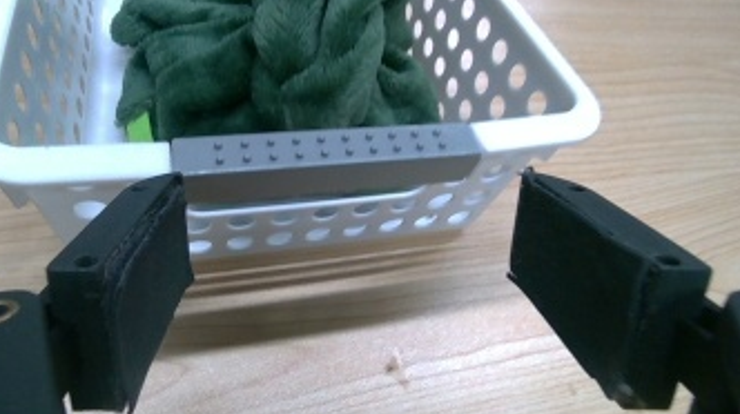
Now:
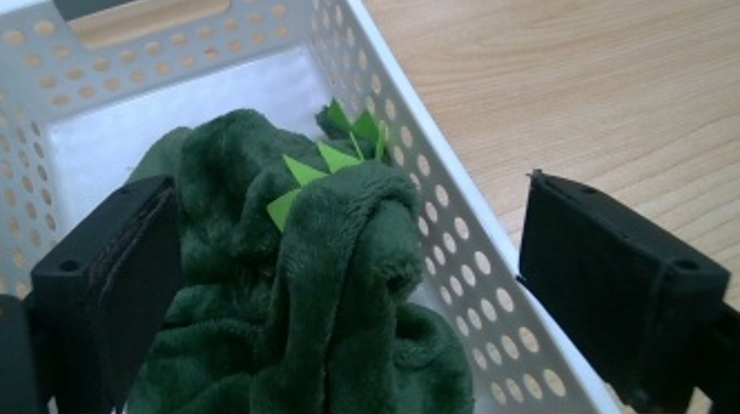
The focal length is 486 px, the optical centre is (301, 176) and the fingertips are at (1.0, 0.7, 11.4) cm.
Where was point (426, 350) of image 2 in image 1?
[405, 78]
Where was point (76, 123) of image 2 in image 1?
out of view
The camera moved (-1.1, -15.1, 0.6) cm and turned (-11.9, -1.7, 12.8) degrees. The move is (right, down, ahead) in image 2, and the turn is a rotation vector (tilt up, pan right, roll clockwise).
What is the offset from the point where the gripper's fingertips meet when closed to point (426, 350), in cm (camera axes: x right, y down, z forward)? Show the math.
In image 1: (405, 78)
Lens distortion: small
Corrected for the turn = (405, 78) rotated by (11.9, 1.7, -12.8) degrees = (390, -58)
Shift in y = -58 - 350 = -408 px
Pixels from centre = -58 - 176 = -234 px
Depth = (focal length × move down - pixels from centre × move ahead) / shift = (486 × (-15.1) - (-234) × 0.6) / (-408) = (-7338.6 - (-140.4)) / (-408) = -7198.2 / (-408) = 17.6 cm
Right of the camera = (x - centre x) × depth / focal length = (426 - 301) × 17.6 / 486 = 4.5 cm
Down from the camera = (y - centre y) × depth / focal length = (350 - 176) × 17.6 / 486 = 6.3 cm
From the fingertips = (right, down, depth) - fingertips = (4.5, 6.3, 17.6) - (1.0, 0.7, 11.4) = (3.5, 5.6, 6.2) cm
Is that point where the fingertips would close? no
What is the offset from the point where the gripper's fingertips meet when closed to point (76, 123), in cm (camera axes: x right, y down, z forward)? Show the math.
In image 1: out of view, so can't triangulate
Estimated depth ≈ 26.8 cm
Right of the camera = (x - centre x) × depth / focal length = (76 - 301) × 26.8 / 486 = -12.4 cm
Down from the camera = (y - centre y) × depth / focal length = (123 - 176) × 26.8 / 486 = -2.9 cm
From the fingertips = (right, down, depth) - fingertips = (-12.4, -2.9, 26.8) - (1.0, 0.7, 11.4) = (-13.4, -3.6, 15.4) cm
Is that point where the fingertips would close? no
